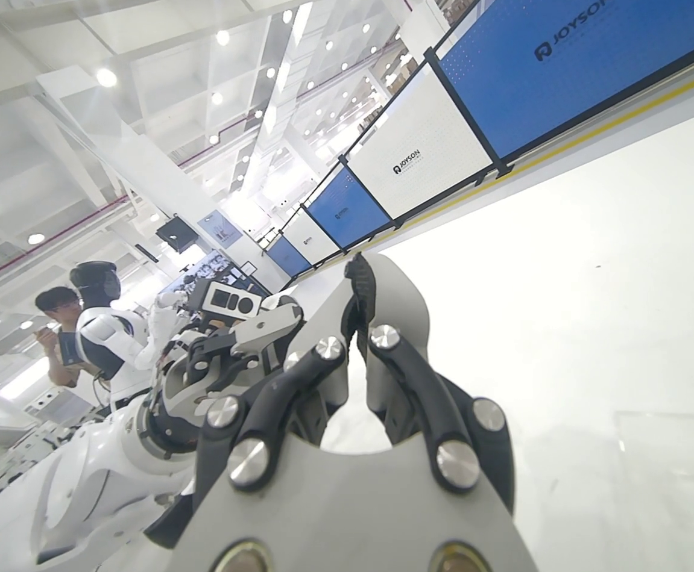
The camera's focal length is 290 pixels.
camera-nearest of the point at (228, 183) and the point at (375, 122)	the point at (375, 122)
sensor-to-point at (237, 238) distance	5.2 m
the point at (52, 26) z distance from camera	4.0 m
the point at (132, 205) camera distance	6.9 m
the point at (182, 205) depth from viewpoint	5.2 m
